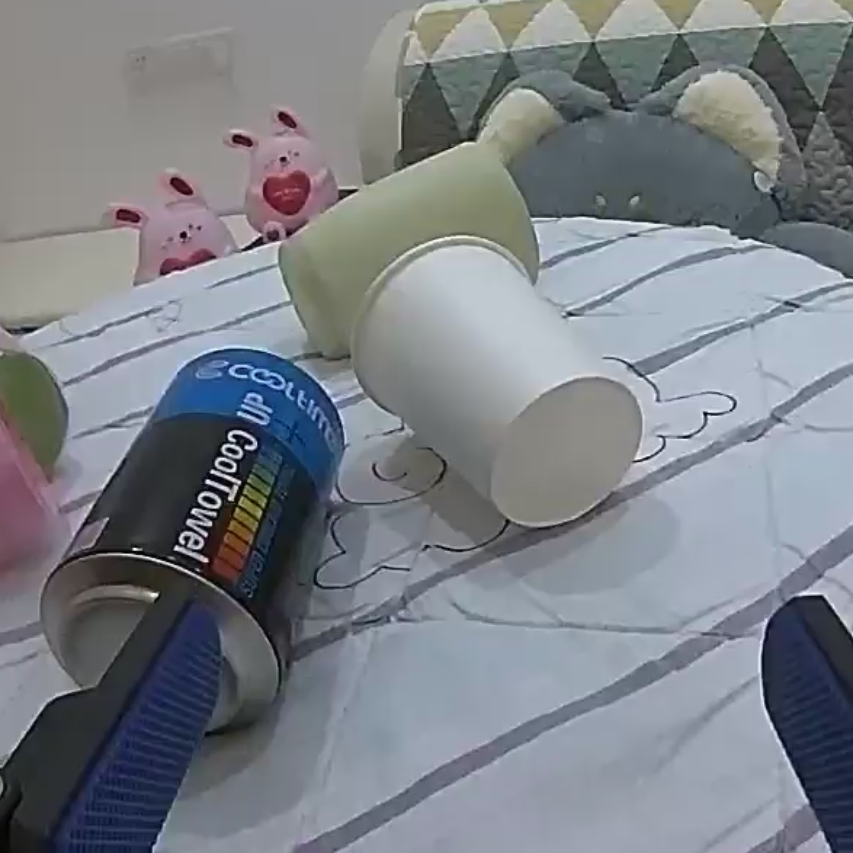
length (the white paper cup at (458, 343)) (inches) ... 4.2
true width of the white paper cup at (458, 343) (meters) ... 0.057
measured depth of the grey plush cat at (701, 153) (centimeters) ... 93.1
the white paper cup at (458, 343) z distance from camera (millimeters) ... 276
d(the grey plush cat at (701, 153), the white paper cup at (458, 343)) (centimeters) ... 73.5
